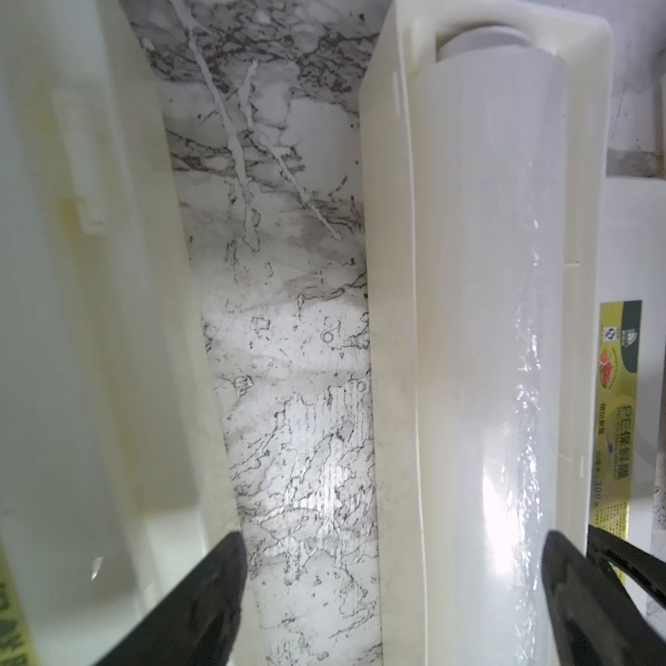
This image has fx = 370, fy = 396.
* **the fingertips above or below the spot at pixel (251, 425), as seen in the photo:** Below
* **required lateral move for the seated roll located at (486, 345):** Right
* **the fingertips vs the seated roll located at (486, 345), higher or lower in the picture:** Lower
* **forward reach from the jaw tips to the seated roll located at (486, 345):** 0.04 m
